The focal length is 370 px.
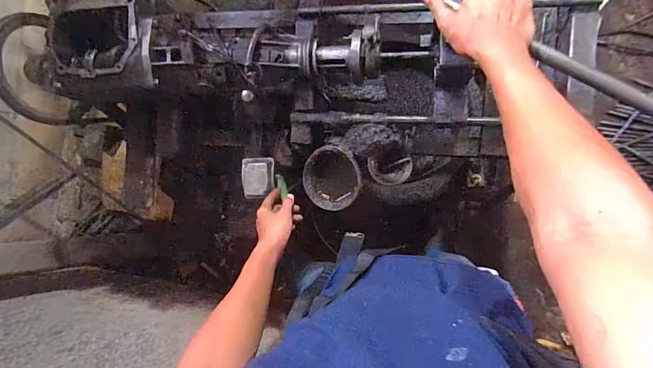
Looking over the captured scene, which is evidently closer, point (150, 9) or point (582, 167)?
point (582, 167)

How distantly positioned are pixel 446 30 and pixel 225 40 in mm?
412

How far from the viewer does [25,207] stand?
1429 mm

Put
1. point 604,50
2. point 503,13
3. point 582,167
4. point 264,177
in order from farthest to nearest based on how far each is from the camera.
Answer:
point 604,50
point 264,177
point 503,13
point 582,167

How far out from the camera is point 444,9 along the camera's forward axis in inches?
17.25

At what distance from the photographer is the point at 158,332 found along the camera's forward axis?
112.5 centimetres

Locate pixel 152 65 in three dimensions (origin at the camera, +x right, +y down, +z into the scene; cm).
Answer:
(-31.4, -21.4, 66.2)

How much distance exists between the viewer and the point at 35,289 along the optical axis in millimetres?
1371

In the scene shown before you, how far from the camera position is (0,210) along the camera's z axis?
4.426 feet

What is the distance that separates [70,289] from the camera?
1.404 meters

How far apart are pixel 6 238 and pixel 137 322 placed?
2.245 ft

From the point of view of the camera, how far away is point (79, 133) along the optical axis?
5.111 ft

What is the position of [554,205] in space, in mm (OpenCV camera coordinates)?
(178, 17, 285)

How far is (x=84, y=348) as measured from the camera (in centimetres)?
98.7

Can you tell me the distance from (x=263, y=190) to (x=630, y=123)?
3.914ft

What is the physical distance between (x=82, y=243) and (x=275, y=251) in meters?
1.273

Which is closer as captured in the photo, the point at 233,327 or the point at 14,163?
the point at 233,327

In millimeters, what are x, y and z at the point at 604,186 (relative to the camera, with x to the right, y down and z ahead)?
(199, 1, 262)

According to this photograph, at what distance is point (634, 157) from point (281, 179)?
118.0 centimetres

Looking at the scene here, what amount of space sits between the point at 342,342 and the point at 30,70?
854mm

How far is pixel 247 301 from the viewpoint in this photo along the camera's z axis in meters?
0.487

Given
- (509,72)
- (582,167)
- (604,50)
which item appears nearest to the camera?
(582,167)

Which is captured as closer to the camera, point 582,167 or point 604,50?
point 582,167
